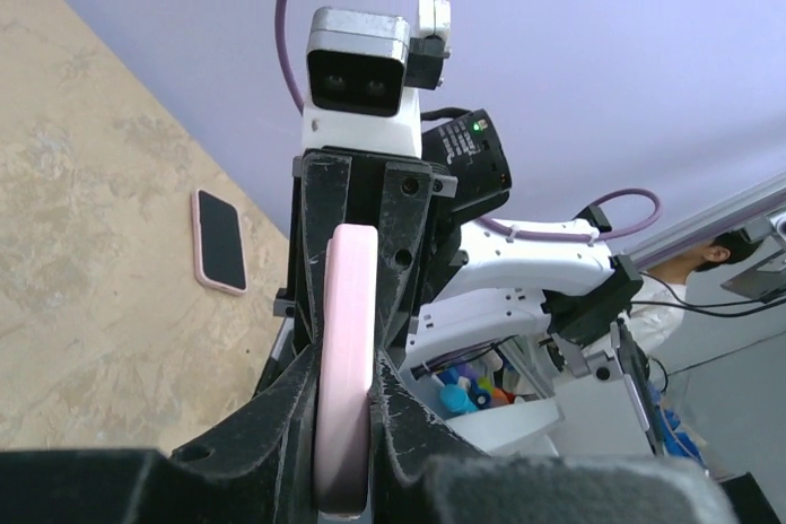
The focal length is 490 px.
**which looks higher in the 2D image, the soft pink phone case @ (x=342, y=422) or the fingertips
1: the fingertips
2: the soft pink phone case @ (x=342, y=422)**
1

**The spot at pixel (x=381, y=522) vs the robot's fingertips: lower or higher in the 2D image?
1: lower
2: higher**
1

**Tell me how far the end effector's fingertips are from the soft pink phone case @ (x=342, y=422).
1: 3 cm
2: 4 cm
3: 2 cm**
2

